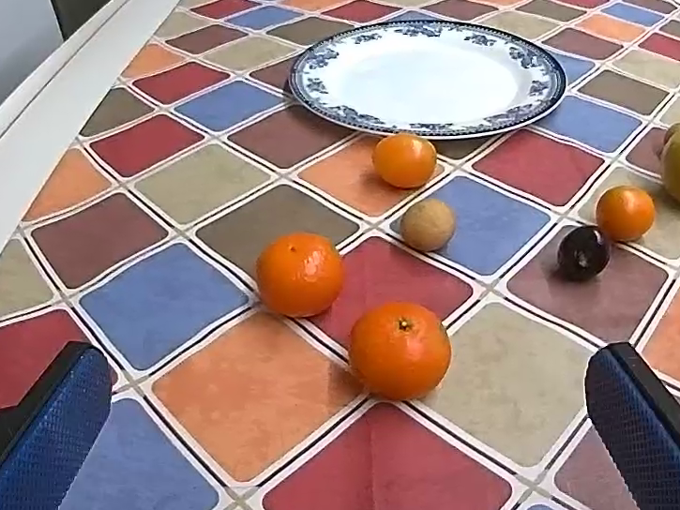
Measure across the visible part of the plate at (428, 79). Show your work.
True size ≈ 22.0 cm
Edge pixels: (290, 69), (566, 88)
Size in the image = √((566 − 290)² + (88 − 69)²) = 277 px
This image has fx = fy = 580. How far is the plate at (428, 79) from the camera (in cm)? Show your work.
Distance = focal length × true size ÷ size in the image = 580 × 22.0 ÷ 277 = 46.1 cm
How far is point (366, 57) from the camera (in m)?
0.498
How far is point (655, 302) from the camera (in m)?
0.256
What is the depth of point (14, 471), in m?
0.068
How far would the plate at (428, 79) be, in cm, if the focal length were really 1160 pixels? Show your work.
Distance = focal length × true size ÷ size in the image = 1160 × 22.0 ÷ 277 = 92.1 cm
